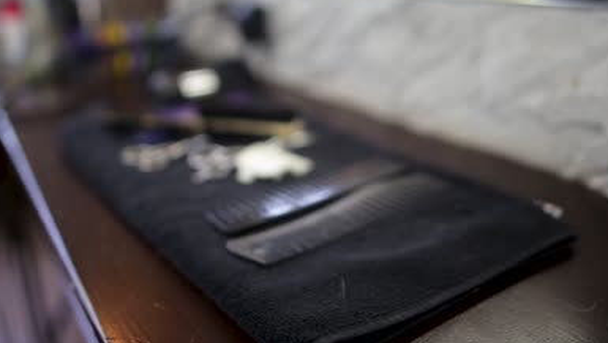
What depth would a depth sensor at the camera report for the black comb @ 340,218?

591 millimetres

Planning a pinch grasp on the black comb @ 340,218: how wide is it?

26 millimetres

